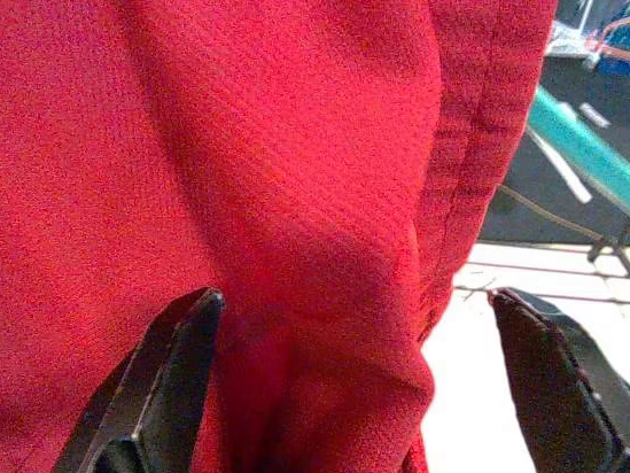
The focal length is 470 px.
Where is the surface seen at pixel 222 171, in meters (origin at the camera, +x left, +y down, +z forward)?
(0.017, -0.012, 0.084)

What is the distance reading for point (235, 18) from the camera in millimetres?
81

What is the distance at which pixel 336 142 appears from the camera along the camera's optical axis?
0.262 ft

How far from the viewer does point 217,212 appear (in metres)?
0.093

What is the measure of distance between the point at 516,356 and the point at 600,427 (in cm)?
2.7

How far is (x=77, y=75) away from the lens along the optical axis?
0.309ft

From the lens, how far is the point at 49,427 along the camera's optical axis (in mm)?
116

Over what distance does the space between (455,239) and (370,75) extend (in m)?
0.043

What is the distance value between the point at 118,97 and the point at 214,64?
2.4 centimetres

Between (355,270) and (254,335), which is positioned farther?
(254,335)

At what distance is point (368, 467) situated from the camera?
0.333 ft

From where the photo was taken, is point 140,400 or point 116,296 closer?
point 140,400

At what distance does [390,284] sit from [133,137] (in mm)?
58

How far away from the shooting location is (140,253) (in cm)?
10.5

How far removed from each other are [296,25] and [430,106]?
0.028m

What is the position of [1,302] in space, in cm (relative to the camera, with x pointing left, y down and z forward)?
(7.0, 1.5, 10.3)

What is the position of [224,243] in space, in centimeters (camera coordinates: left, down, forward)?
(1.9, 0.2, 9.8)

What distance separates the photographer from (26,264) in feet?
0.333

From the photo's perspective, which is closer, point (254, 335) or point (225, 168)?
point (225, 168)

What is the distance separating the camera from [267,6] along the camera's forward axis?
0.267ft

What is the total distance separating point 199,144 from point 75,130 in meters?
0.031
